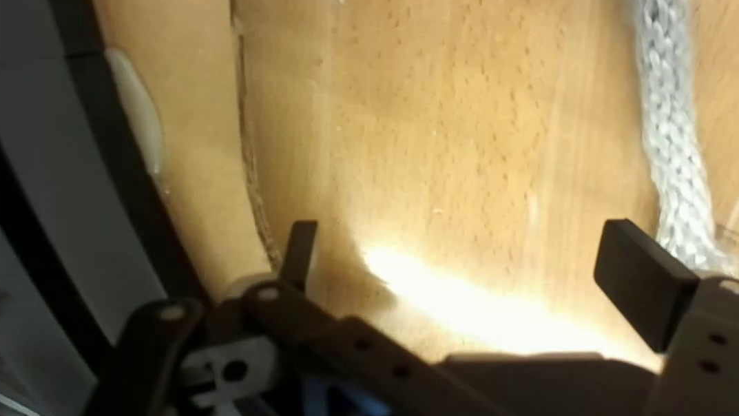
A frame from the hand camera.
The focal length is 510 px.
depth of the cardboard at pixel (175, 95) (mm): 148
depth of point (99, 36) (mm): 138
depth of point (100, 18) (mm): 140
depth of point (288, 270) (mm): 125
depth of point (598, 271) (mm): 161
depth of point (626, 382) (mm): 88
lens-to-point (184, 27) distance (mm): 142
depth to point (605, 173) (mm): 208
